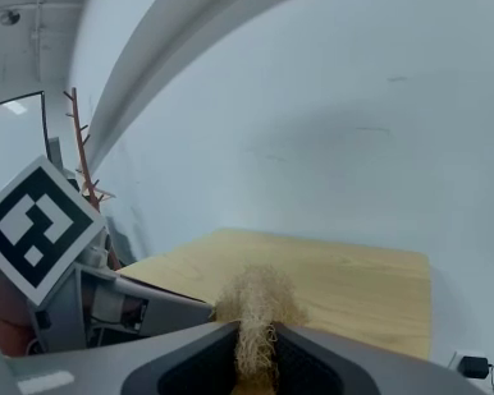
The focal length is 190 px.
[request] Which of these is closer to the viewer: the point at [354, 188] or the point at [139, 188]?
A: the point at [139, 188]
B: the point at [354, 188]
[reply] B: the point at [354, 188]
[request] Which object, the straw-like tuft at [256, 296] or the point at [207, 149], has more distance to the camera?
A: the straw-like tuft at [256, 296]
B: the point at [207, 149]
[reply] B: the point at [207, 149]
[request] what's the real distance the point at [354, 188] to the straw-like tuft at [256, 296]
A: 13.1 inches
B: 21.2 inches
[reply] A: 13.1 inches
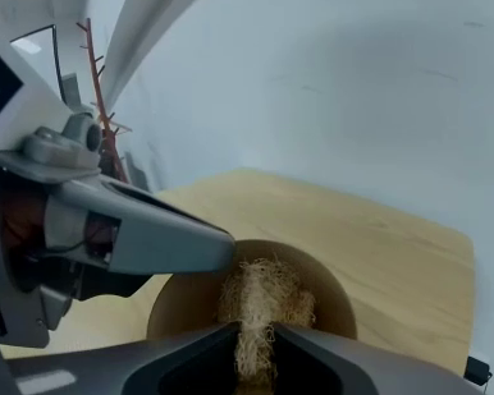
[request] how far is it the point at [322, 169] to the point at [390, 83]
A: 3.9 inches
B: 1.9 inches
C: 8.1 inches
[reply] C: 8.1 inches
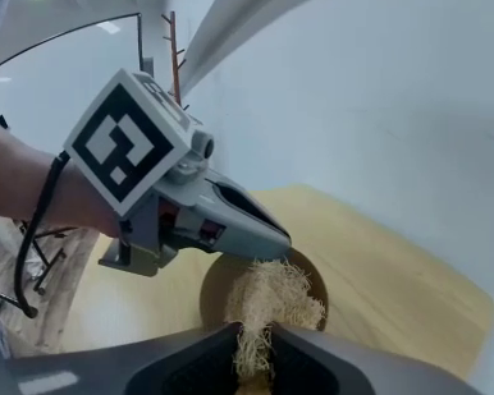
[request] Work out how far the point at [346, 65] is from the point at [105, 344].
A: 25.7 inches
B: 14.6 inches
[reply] A: 25.7 inches
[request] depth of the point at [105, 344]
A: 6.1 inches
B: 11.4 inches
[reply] A: 6.1 inches
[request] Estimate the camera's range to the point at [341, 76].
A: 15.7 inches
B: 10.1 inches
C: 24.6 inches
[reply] A: 15.7 inches
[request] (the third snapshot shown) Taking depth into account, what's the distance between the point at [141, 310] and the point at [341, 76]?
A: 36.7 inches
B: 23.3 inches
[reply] B: 23.3 inches
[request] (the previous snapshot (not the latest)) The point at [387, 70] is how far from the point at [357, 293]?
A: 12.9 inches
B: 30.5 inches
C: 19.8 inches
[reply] A: 12.9 inches
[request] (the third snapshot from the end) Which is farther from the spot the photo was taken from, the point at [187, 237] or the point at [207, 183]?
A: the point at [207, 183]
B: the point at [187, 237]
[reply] B: the point at [187, 237]
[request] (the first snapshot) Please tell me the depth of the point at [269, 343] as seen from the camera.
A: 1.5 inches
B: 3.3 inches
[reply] B: 3.3 inches
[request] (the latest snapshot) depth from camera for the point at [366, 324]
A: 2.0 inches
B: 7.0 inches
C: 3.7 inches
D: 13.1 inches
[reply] B: 7.0 inches
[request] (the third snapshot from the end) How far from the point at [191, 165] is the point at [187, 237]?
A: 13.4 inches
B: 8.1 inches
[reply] A: 13.4 inches
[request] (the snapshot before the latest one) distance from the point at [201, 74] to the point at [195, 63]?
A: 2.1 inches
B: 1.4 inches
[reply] A: 2.1 inches
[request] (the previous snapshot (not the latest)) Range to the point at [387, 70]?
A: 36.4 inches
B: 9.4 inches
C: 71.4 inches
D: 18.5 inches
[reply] B: 9.4 inches
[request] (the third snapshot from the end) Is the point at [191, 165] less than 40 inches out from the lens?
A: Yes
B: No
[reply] A: Yes
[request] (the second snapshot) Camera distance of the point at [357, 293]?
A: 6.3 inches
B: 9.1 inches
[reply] A: 6.3 inches
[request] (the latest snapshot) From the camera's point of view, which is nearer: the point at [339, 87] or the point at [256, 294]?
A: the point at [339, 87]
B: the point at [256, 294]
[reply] B: the point at [256, 294]
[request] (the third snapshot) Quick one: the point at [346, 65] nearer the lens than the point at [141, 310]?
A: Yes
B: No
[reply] B: No
